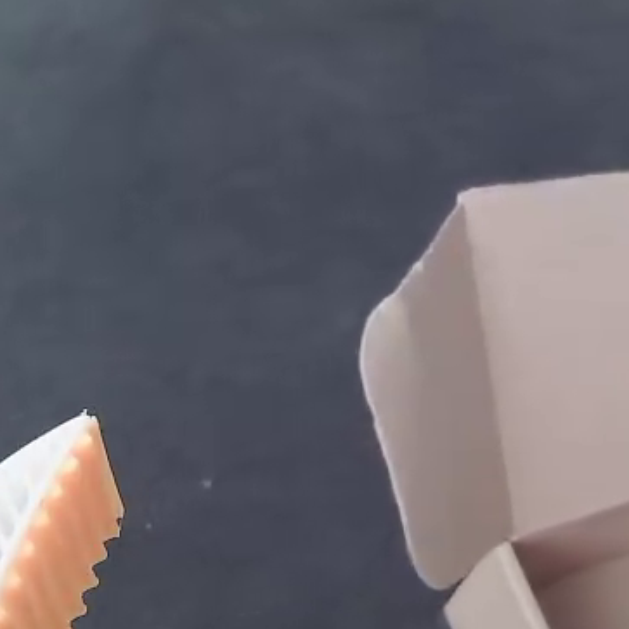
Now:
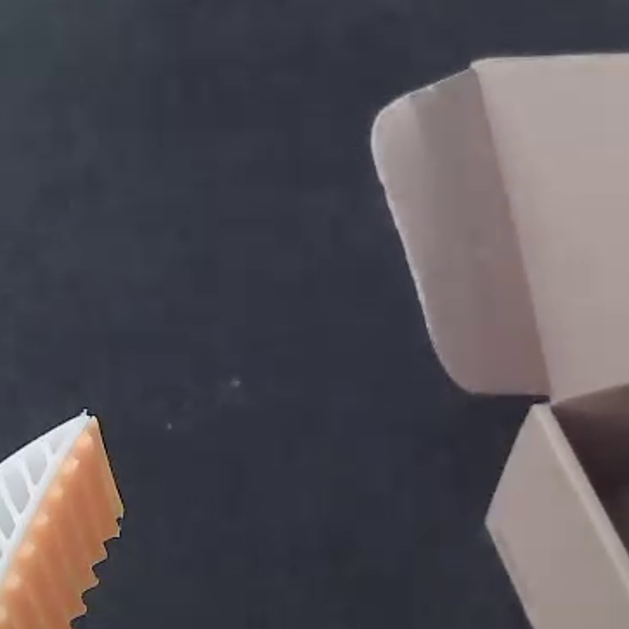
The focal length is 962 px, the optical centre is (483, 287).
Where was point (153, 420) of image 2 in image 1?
[131, 524]
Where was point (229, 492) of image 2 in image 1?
[205, 592]
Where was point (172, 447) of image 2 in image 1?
[150, 550]
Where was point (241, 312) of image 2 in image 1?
[208, 419]
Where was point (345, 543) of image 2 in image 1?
out of view
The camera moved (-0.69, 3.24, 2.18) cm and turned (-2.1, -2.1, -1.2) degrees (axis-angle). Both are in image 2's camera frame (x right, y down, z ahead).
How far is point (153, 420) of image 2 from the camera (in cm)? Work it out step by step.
In image 1: (131, 524)
Lens distortion: too large to triangulate
Estimated depth ≈ 37.9 cm
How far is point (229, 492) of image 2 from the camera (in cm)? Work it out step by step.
In image 1: (205, 592)
Lens distortion: too large to triangulate
Estimated depth ≈ 37.0 cm
